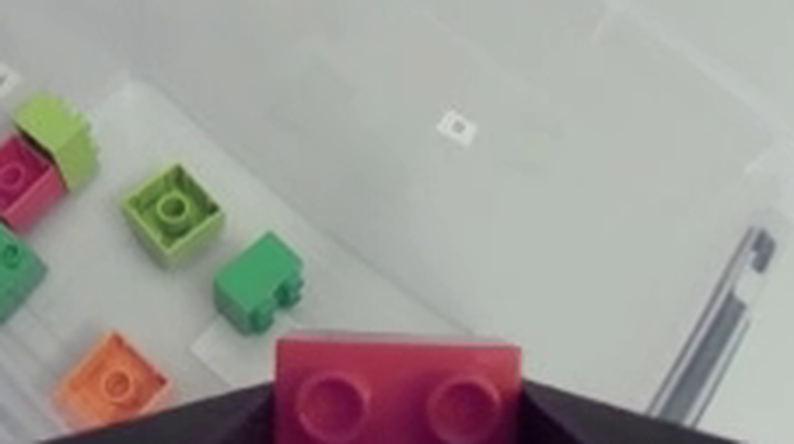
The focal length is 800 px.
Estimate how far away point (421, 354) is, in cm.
9.4
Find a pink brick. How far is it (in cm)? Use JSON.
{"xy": [393, 403], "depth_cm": 9.4}
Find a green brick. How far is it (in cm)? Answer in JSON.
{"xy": [264, 281], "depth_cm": 30.2}
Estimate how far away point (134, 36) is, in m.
0.36
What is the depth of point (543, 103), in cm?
23.5
